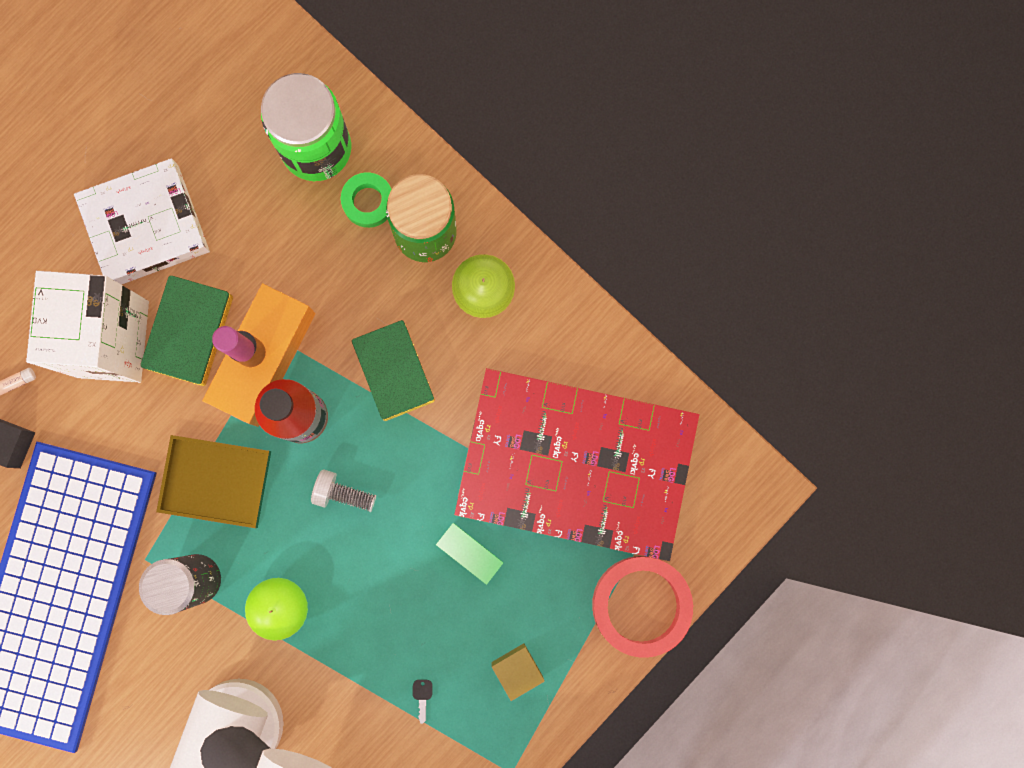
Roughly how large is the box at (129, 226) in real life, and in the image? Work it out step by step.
True size ~ 11.3 cm
Endpoints: (91, 241), (192, 204)
Size in pixels = sqrt((192 - 91)**2 + (241 - 204)**2) = 108 px
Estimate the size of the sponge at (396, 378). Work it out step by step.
True size ~ 9.4 cm
Endpoints: (377, 329), (409, 411)
Size in pixels = sqrt((409 - 377)**2 + (411 - 329)**2) = 88 px
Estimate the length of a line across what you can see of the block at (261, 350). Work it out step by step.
True size ~ 13.5 cm
Endpoints: (230, 413), (289, 297)
Size in pixels = sqrt((289 - 230)**2 + (413 - 297)**2) = 130 px
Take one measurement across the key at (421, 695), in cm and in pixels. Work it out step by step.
True size ~ 4.1 cm
Endpoints: (419, 719), (423, 680)
Size in pixels = sqrt((423 - 419)**2 + (719 - 680)**2) = 39 px
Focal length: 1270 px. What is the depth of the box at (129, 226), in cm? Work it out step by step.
Distance = focal length * true size / size in pixels = 1270 * 11.3 / 108 = 132.9 cm
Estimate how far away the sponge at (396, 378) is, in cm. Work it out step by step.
Distance = focal length * true size / size in pixels = 1270 * 9.4 / 88 = 135.7 cm
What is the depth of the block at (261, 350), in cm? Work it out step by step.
Distance = focal length * true size / size in pixels = 1270 * 13.5 / 130 = 131.9 cm
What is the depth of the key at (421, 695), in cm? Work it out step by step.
Distance = focal length * true size / size in pixels = 1270 * 4.1 / 39 = 133.5 cm
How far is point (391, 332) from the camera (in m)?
1.351
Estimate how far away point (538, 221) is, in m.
2.295
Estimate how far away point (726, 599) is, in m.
2.239
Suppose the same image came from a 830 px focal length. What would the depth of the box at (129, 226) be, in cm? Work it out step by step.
Distance = focal length * true size / size in pixels = 830 * 11.3 / 108 = 86.8 cm
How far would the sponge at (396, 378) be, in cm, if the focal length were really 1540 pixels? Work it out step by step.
Distance = focal length * true size / size in pixels = 1540 * 9.4 / 88 = 164.5 cm
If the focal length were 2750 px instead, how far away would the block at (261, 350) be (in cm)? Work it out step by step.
Distance = focal length * true size / size in pixels = 2750 * 13.5 / 130 = 285.6 cm
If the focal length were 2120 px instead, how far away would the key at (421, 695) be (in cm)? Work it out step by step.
Distance = focal length * true size / size in pixels = 2120 * 4.1 / 39 = 222.9 cm
